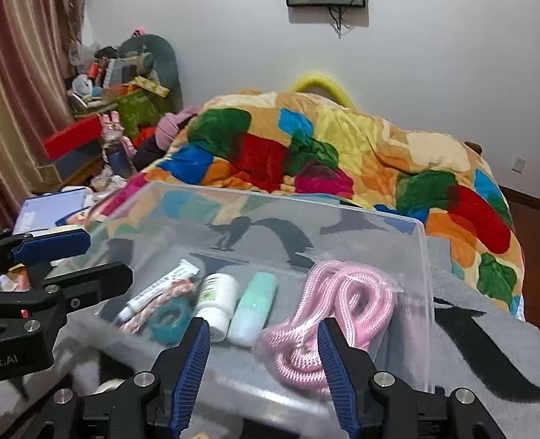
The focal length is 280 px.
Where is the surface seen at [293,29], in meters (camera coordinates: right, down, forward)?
(0.135, -1.047, 1.288)

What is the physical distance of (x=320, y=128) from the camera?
2.341ft

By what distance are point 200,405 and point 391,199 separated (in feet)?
1.930

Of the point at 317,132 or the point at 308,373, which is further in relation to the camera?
the point at 317,132

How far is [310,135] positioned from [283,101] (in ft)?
0.420

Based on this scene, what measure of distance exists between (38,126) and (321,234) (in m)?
1.865

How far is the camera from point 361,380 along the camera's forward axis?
7.2cm

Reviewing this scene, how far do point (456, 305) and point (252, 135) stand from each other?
0.558 m

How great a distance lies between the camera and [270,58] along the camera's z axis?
1.433 m

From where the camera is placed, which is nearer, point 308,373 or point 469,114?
point 308,373

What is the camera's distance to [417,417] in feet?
0.174

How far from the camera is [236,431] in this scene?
143 mm

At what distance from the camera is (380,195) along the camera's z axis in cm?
62.3

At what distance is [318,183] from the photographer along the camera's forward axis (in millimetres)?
637

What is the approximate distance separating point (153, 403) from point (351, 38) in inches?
63.73

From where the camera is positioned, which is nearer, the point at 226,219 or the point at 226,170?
the point at 226,219

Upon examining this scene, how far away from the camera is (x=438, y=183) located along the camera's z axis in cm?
54.2

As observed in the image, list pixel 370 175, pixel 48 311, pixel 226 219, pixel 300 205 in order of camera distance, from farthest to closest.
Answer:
pixel 370 175, pixel 226 219, pixel 300 205, pixel 48 311

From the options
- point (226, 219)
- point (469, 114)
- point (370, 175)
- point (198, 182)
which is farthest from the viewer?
point (469, 114)

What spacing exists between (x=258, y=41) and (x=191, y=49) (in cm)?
43.8

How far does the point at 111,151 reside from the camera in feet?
3.238

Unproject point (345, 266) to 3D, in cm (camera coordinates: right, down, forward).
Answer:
(6.2, 3.8, 22.6)

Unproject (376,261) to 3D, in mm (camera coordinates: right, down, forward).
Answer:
(89, 34, 223)
